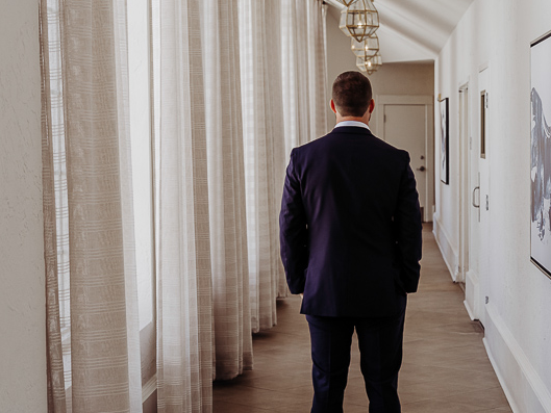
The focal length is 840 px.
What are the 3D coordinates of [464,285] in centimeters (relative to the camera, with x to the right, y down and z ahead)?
(231, 97, 1010)

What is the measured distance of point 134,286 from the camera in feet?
11.2

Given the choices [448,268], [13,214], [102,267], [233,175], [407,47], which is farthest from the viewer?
[407,47]

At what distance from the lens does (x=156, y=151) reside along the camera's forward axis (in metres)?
4.78

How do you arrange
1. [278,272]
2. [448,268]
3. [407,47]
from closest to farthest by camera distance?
[278,272], [448,268], [407,47]

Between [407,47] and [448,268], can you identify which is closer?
[448,268]

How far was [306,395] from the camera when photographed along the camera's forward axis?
5.54m

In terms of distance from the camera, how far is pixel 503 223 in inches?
233

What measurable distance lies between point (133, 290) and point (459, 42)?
298 inches

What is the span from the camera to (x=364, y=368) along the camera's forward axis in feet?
12.1

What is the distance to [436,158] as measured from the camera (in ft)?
49.9

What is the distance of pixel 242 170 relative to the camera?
5.97 metres

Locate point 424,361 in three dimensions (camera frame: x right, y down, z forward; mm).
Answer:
(1165, 1215, 6461)

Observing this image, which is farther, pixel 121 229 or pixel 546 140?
pixel 546 140

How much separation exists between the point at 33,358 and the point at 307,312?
1.34m

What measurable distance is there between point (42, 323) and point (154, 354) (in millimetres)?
2226

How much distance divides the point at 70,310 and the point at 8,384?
2.02ft

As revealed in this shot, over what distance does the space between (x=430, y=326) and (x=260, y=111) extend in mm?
2565

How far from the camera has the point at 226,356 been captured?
18.9ft

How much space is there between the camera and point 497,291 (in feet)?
20.7

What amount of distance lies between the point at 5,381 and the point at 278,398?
10.7 feet

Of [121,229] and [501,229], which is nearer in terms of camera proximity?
[121,229]

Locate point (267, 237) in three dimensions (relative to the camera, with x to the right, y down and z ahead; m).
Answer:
(-0.07, 0.28, 7.57)
